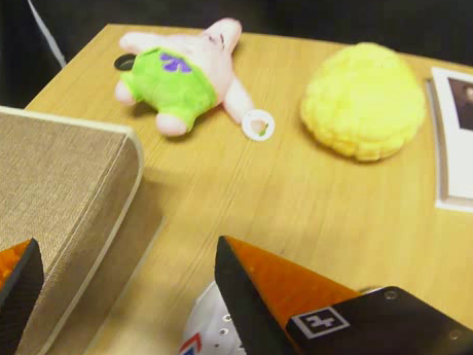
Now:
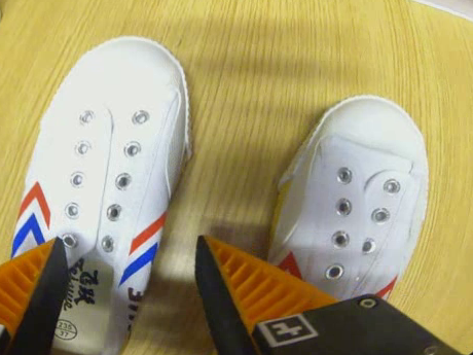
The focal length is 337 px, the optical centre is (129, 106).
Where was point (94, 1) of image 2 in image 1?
[228, 208]
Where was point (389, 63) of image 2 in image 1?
[403, 260]
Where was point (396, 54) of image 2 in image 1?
[409, 253]
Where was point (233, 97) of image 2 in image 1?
hidden
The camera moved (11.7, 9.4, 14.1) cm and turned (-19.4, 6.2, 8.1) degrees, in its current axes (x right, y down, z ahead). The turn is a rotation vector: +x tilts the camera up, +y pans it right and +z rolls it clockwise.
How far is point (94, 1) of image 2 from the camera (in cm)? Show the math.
Match in image 1: (228, 208)
Lens distortion: too large to triangulate
Estimated depth ≈ 27.6 cm
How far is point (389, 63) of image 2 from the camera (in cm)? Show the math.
Match in image 1: (403, 260)
Lens distortion: too large to triangulate
Estimated depth ≈ 18.4 cm
